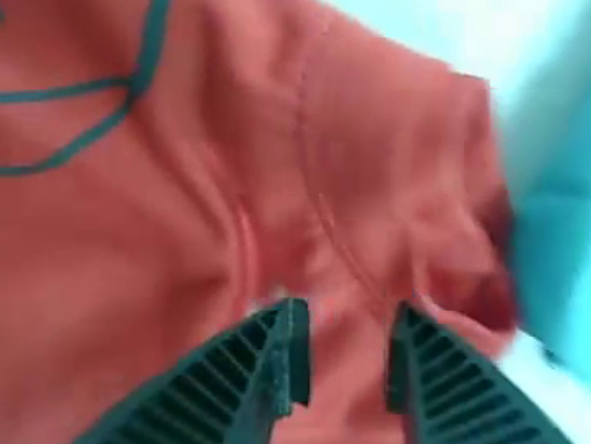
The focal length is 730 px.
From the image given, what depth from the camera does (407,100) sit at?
0.475 feet

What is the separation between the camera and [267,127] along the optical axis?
0.490 ft

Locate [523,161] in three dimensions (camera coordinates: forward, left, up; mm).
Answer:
(161, -51, 13)

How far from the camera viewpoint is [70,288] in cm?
16.5

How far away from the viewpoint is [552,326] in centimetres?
13.9

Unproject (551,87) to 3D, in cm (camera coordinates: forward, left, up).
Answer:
(15.6, -5.5, 2.9)

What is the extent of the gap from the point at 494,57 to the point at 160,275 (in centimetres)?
8.6

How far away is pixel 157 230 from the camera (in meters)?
0.160

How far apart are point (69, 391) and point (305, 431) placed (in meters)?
0.054

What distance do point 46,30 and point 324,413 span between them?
10.1cm

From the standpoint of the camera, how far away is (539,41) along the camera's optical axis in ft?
0.502

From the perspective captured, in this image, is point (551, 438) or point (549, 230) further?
point (549, 230)

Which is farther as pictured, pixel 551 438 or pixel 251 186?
pixel 251 186

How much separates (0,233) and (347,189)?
76mm

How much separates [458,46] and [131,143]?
72mm

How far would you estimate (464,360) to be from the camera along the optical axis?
0.375ft

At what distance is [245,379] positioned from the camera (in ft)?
0.365

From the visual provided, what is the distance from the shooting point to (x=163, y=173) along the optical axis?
157 millimetres

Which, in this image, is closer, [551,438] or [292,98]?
[551,438]

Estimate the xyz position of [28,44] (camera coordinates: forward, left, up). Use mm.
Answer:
(153, 54, 36)

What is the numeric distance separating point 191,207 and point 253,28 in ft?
0.130
